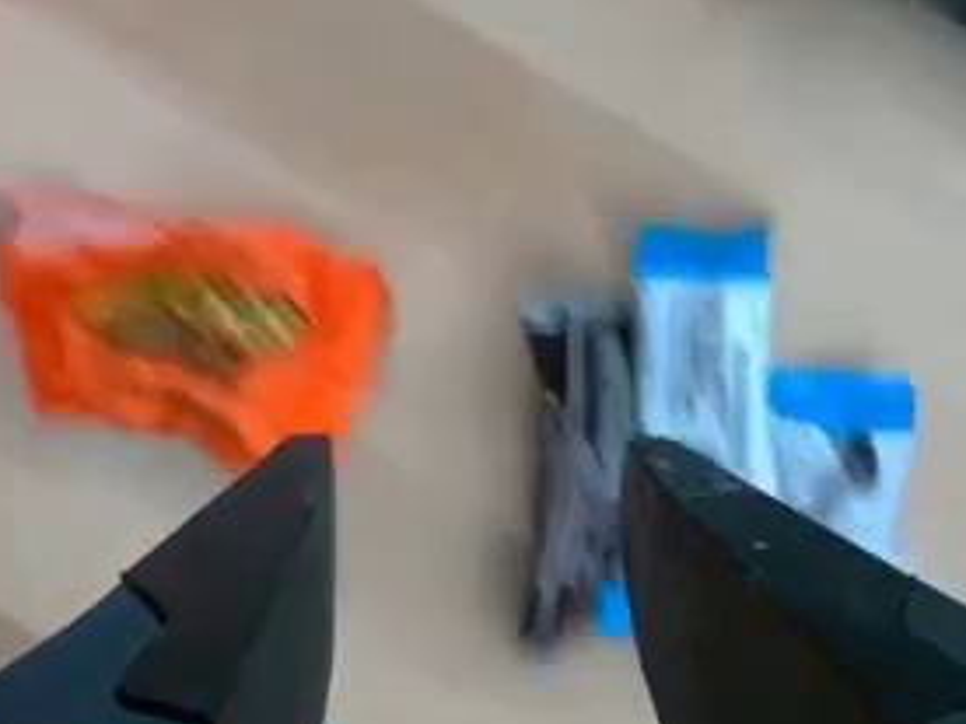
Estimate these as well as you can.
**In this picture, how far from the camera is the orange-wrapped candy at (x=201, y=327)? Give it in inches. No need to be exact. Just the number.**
9

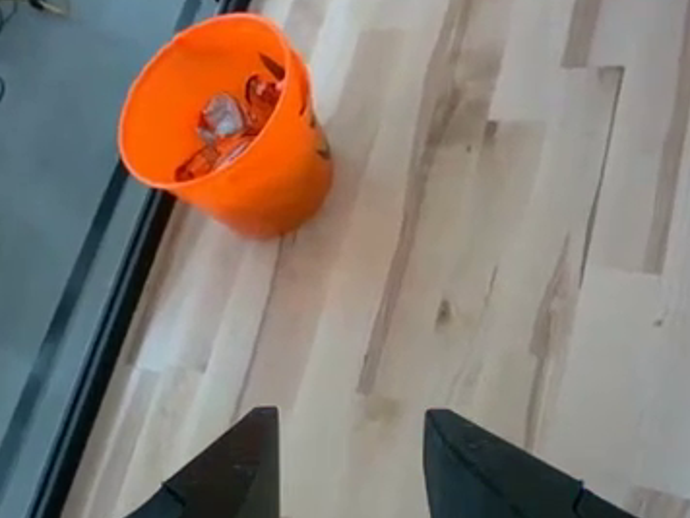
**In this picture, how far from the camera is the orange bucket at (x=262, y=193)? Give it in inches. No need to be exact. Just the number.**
18

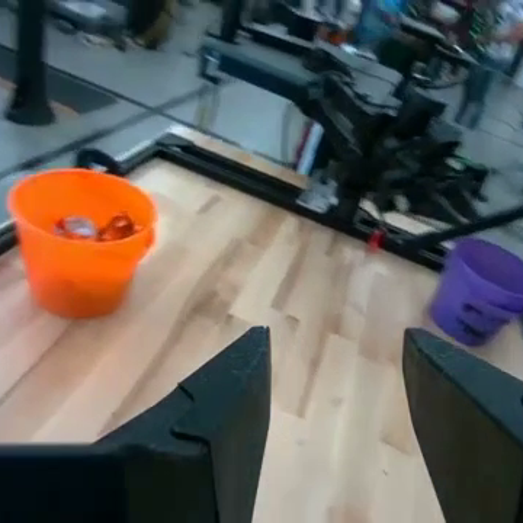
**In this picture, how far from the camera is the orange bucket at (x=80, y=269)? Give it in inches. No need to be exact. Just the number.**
19

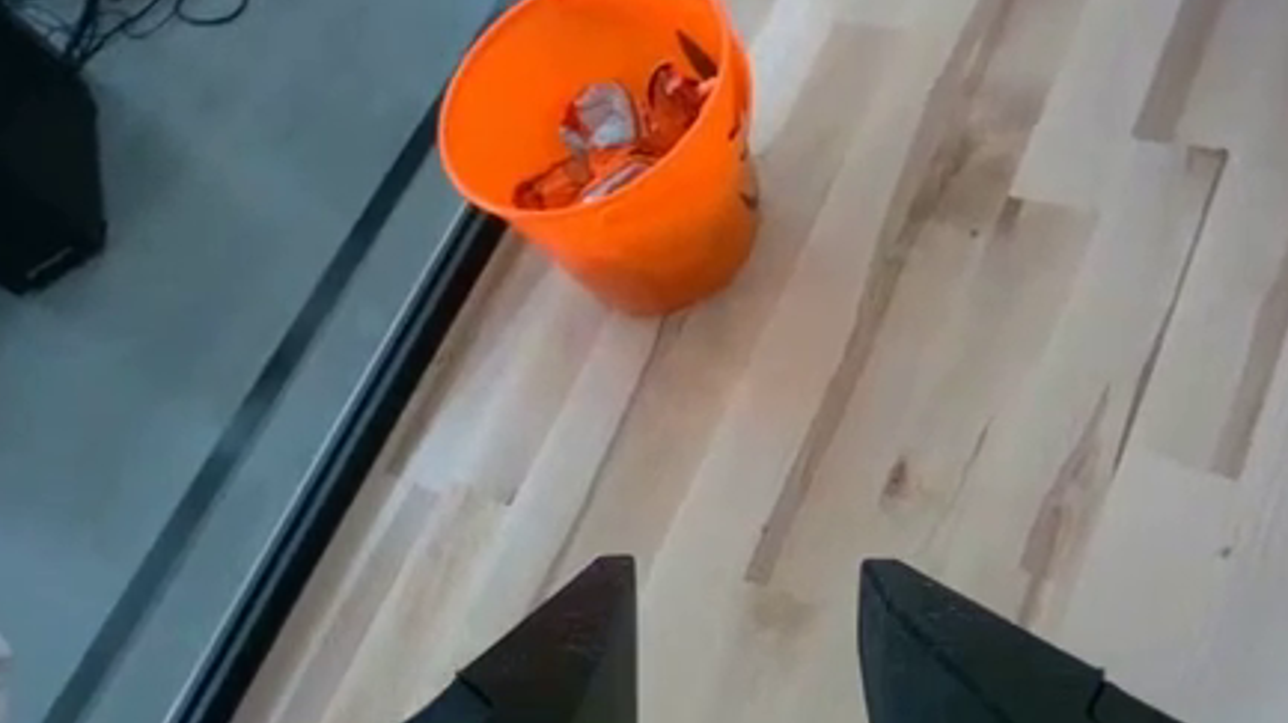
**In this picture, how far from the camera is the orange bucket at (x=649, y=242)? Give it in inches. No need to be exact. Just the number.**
18

